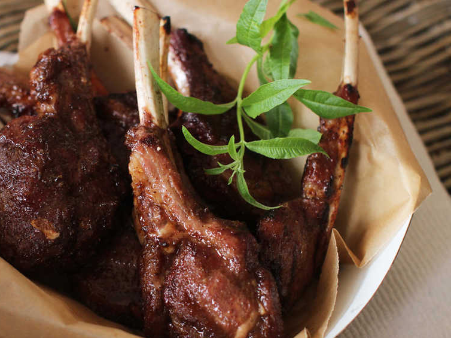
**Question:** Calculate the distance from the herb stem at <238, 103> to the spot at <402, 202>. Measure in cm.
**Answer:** Approx. 7.3 cm.

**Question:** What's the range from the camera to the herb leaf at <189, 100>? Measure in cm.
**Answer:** Approx. 30.4 cm.

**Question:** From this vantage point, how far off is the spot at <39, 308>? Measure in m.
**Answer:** Approx. 0.280 m.

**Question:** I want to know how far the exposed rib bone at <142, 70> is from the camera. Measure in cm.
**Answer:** Approx. 32.1 cm.

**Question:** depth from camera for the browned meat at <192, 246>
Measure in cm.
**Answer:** Approx. 29.4 cm.

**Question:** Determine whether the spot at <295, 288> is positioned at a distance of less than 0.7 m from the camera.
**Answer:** Yes.

